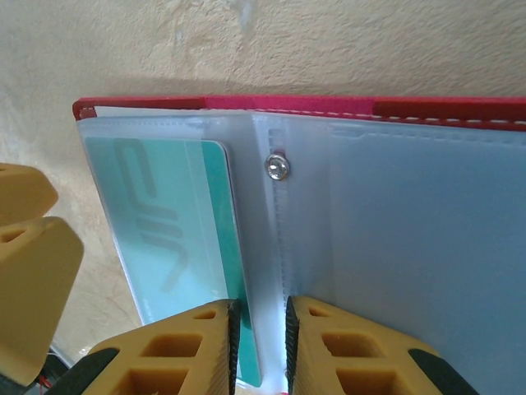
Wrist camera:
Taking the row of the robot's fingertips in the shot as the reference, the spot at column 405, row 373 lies below it.
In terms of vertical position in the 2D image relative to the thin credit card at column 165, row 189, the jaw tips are further down.
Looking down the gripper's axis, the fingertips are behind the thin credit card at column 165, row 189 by 0.013 m.
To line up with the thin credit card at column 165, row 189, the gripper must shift left.
